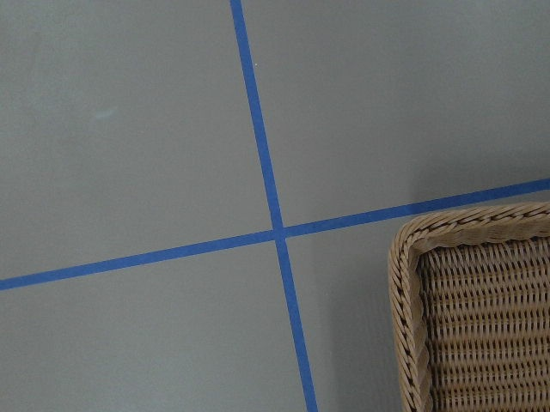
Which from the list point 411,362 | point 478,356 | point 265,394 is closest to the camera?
point 411,362

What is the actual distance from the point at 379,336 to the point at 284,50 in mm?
286

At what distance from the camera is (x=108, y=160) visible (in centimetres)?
38.9

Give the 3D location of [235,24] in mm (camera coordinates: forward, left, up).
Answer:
(379, 37, 174)

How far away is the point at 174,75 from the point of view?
38.3 cm

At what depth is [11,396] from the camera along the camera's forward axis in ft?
1.310

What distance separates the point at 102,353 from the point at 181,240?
0.451 feet

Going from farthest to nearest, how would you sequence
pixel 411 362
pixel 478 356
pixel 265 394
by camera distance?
pixel 265 394 > pixel 478 356 > pixel 411 362

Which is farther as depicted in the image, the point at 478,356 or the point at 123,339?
the point at 123,339

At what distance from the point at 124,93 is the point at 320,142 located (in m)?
0.195

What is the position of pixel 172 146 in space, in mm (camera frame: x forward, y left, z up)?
(385, 99, 59)

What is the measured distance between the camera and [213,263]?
0.385 metres

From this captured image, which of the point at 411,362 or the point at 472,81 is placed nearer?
the point at 411,362

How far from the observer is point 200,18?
0.381 m

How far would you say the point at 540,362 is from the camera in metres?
0.351

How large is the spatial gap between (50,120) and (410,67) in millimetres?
350

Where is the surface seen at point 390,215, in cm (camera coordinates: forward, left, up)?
(37.4, -10.8, -0.8)

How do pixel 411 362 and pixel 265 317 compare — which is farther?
pixel 265 317

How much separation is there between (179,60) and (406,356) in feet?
1.079

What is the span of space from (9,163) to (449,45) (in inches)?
17.24

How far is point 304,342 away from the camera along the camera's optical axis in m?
0.381

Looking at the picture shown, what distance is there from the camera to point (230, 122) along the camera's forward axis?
381mm

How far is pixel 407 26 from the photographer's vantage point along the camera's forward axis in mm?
370
